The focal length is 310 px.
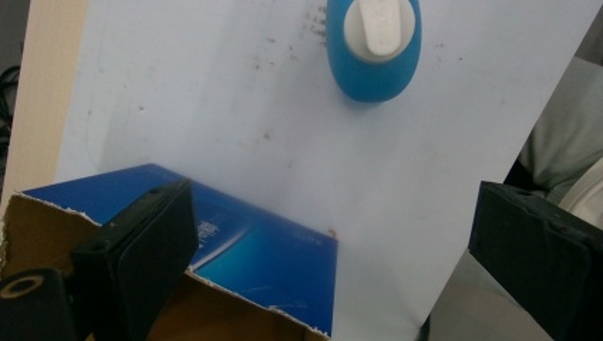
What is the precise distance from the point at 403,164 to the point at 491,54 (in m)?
0.14

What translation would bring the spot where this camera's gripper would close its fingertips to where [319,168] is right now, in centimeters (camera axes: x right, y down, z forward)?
(1.0, -1.0, 23.8)

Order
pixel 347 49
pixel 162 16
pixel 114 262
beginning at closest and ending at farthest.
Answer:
1. pixel 114 262
2. pixel 347 49
3. pixel 162 16

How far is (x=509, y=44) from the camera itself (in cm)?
30.4

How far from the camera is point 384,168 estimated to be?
1.123ft

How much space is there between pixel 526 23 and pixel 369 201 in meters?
0.23

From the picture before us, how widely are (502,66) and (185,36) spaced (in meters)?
0.34

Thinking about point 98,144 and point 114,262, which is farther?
point 98,144

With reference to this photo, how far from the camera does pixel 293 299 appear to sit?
23.1 centimetres

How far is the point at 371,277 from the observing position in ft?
1.21

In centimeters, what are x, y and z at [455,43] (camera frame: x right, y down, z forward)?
(15.6, -12.9, 31.0)

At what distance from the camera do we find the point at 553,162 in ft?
1.45

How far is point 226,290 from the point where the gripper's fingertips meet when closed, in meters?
0.14

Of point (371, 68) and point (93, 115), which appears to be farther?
point (93, 115)

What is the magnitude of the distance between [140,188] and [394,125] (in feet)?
0.88

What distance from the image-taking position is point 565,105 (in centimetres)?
41.0

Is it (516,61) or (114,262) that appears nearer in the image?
(114,262)

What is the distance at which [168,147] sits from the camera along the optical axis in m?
0.37

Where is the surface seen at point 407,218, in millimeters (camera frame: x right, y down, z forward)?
(120, 54, 350)

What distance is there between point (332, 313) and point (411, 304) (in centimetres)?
18.4

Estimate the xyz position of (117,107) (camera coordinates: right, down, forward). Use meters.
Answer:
(-0.222, -0.077, 0.369)

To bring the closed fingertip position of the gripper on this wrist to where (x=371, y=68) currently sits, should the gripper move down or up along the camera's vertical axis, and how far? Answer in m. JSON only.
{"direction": "up", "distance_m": 0.060}

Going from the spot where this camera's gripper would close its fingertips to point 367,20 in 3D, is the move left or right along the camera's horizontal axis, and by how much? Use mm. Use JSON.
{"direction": "right", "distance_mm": 20}

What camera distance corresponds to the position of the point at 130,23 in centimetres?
34.9

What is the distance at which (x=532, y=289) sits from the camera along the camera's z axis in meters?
0.07

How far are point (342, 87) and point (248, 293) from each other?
0.15m

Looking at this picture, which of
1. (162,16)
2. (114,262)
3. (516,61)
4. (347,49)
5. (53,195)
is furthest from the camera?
(162,16)
